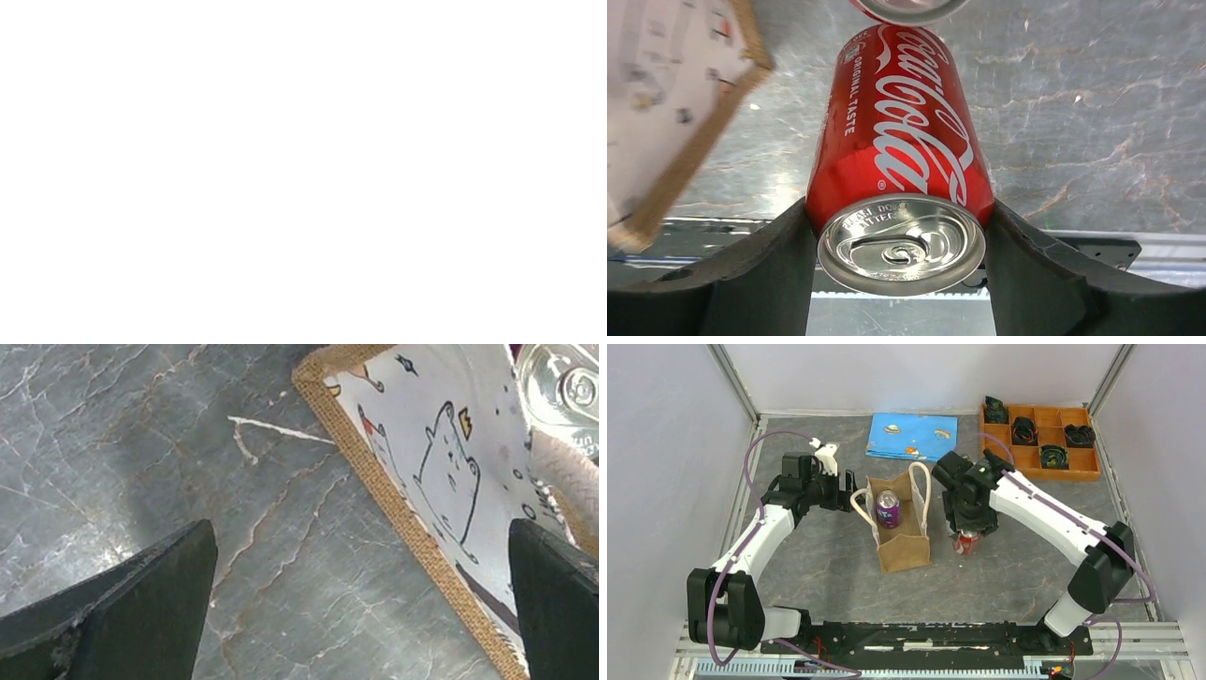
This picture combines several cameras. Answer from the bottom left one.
The gap from the gripper tips to the cream handle seen at column 588, row 500 is around 6.0 centimetres.
